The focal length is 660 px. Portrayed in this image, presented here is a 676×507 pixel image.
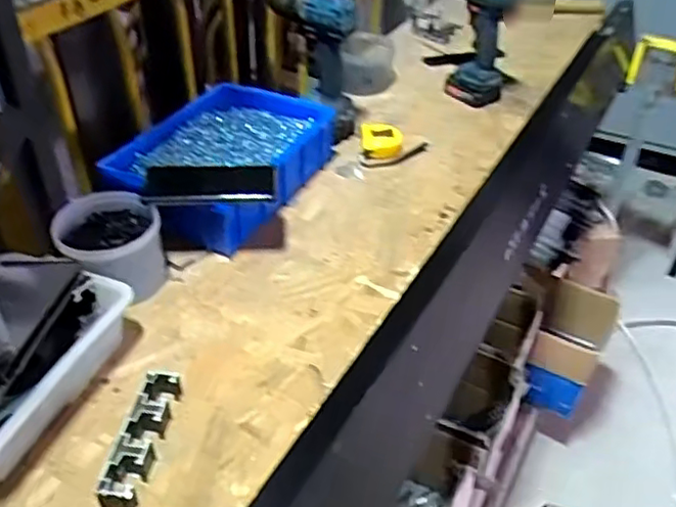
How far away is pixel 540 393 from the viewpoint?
4.976 feet

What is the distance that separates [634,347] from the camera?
1.941 metres

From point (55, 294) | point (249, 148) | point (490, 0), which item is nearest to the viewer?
point (55, 294)

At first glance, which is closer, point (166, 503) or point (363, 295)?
point (166, 503)

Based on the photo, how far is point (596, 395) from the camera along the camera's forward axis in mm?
1791

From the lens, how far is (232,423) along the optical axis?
647mm

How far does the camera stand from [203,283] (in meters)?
0.804

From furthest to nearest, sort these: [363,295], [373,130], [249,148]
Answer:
[373,130] → [249,148] → [363,295]

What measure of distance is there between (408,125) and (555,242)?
0.604 metres

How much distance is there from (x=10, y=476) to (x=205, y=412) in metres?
0.181

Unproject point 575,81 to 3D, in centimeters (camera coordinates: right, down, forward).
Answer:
(50.3, -36.6, 139.0)

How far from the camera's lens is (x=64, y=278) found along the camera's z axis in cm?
67.7

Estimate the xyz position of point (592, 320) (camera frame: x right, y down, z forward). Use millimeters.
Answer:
(649, 171, 1670)

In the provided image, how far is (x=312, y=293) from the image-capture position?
793mm

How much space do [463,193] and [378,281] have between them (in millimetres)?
228

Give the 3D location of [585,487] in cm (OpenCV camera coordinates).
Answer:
(58.4, 55.2, 154.7)

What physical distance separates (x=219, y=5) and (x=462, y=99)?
49.1 cm

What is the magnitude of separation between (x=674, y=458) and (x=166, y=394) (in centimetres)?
149.8

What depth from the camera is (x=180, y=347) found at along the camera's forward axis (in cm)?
72.1

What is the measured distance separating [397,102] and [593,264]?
33.29 inches

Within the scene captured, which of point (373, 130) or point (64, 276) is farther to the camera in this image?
point (373, 130)

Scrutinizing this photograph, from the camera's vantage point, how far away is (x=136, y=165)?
0.903m

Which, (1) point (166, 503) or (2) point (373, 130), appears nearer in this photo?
(1) point (166, 503)
